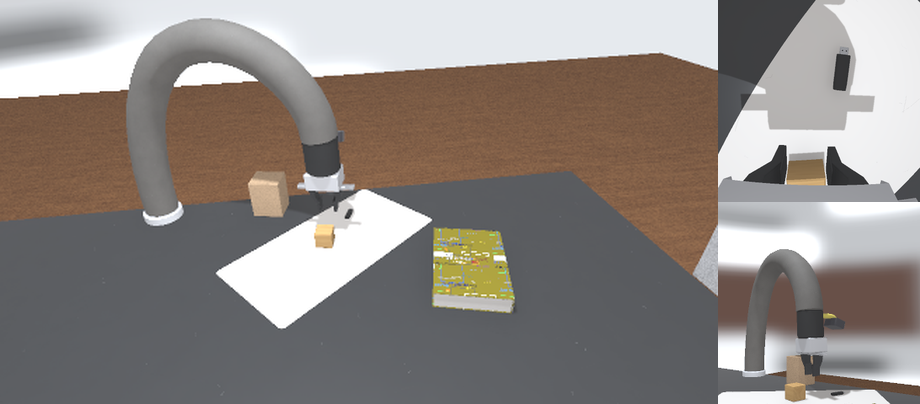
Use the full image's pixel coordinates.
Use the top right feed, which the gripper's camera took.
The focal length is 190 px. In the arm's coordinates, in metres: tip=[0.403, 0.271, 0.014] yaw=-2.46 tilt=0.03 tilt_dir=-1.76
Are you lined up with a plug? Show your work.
Plug: at (841, 69)
Where the gripper would land: (806, 129)
Gap right in the image ≈ 0.031 m
Gap up in the image ≈ 0.064 m
Image right, in the arm's axes = (cos(yaw), sin(yaw)) = (cos(-2.46), sin(-2.46)) = (-0.777, -0.630)
Image up, in the arm's axes = (-sin(yaw), cos(yaw)) = (0.630, -0.777)
Move = gap right · image right + gap up · image up = 0.031 · (-0.777, -0.630) + 0.064 · (0.630, -0.777) = (0.016, -0.069) m
Target = tip + move = (0.403, 0.271) + (0.016, -0.069) = (0.419, 0.202) m
Length of the move = √(0.016² + (-0.069)²) = 0.071 m
Lined up (within 0.02 m)? 0.071 ≥ 0.02, so no
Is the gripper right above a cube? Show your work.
Cube: at (806, 172)
Where the gripper would land: (806, 129)
Gap right in the image ≈ 0.001 m
Gap up in the image ≈ -0.035 m
Image right, in the arm's axes = (cos(yaw), sin(yaw)) = (cos(-2.46), sin(-2.46)) = (-0.777, -0.630)
Image up, in the arm's axes = (-sin(yaw), cos(yaw)) = (0.630, -0.777)
Move = gap right · image right + gap up · image up = 0.001 · (-0.777, -0.630) + (-0.035) · (0.630, -0.777) = (-0.023, 0.027) m
Target = tip + move = (0.403, 0.271) + (-0.023, 0.027) = (0.380, 0.298) m
Length of the move = √((-0.023)² + 0.027²) = 0.035 m
Lined up (within 0.02 m)? 0.035 ≥ 0.02, so no
